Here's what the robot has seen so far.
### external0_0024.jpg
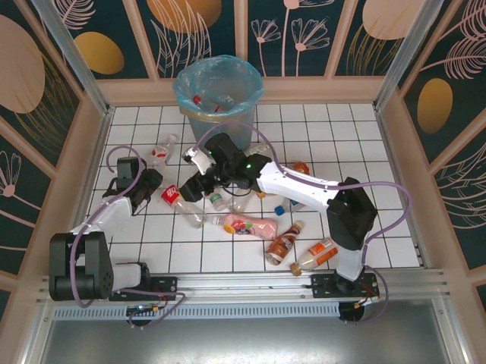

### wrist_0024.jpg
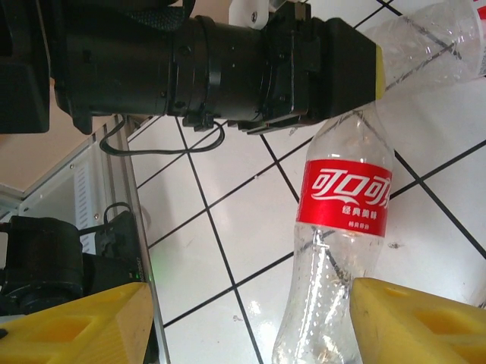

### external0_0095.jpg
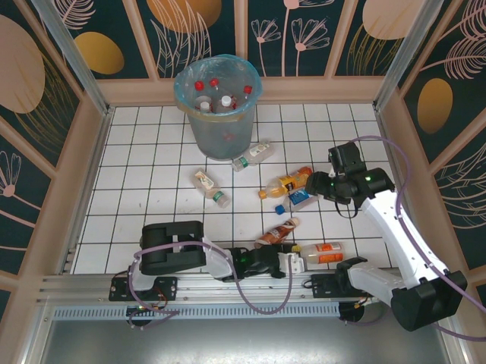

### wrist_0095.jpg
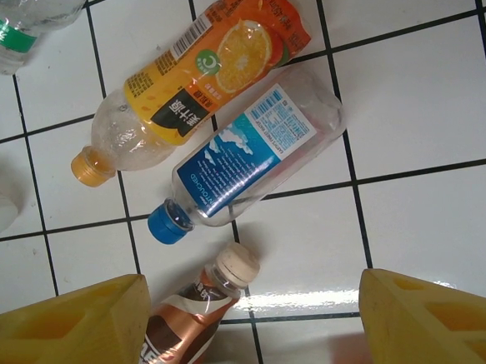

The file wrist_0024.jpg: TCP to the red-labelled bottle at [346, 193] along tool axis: 0.108 m
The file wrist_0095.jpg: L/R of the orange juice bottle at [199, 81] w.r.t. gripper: left
